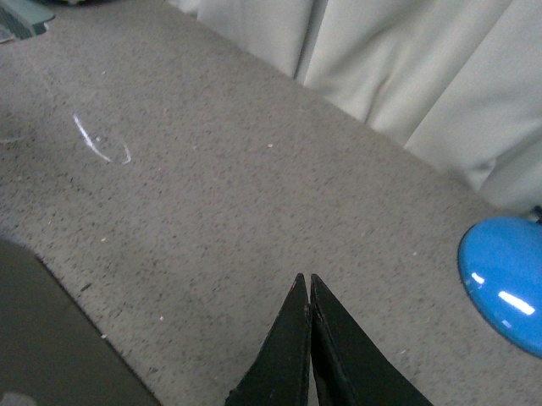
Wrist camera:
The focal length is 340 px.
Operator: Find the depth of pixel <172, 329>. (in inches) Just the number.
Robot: 9.7
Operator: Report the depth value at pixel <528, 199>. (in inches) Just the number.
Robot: 13.5
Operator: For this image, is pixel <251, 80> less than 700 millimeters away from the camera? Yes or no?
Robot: Yes
